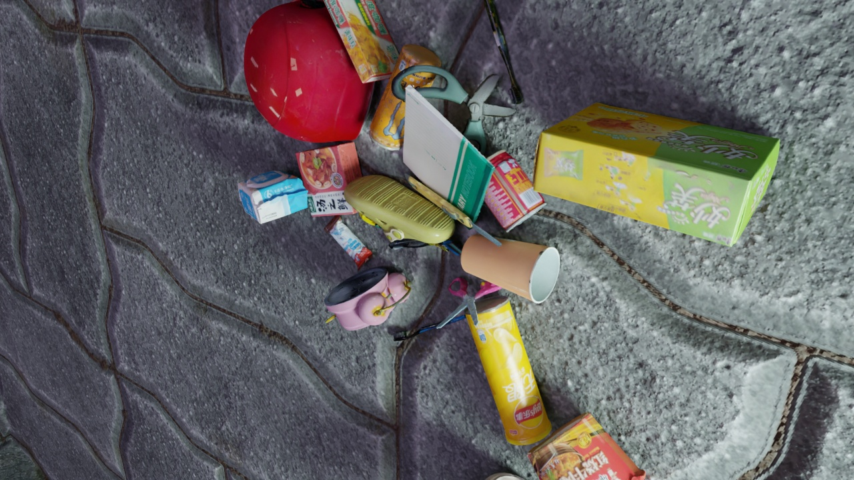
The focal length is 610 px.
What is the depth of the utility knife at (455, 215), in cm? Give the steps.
Edges: (407, 178), (500, 246)
True size parallel to the image plane ≈ 16.6 cm
Size in pixels = √((500 - 407)² + (246 - 178)²) = 115 px
Distance = focal length × true size / size in pixels = 610 × 16.6 / 115 = 88.1 cm
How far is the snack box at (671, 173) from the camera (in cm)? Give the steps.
Edges: (537, 147), (765, 194)
True size parallel to the image plane ≈ 24.6 cm
Size in pixels = √((765 - 537)² + (194 - 147)²) = 233 px
Distance = focal length × true size / size in pixels = 610 × 24.6 / 233 = 64.4 cm
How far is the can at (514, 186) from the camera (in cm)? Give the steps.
Edges: (487, 157), (530, 217)
True size parallel to the image plane ≈ 9.8 cm
Size in pixels = √((530 - 487)² + (217 - 157)²) = 74 px
Distance = focal length × true size / size in pixels = 610 × 9.8 / 74 = 80.8 cm
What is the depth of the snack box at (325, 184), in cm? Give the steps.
Edges: (326, 146), (339, 215)
True size parallel to the image plane ≈ 11.7 cm
Size in pixels = √((339 - 326)² + (215 - 146)²) = 70 px
Distance = focal length × true size / size in pixels = 610 × 11.7 / 70 = 102.0 cm
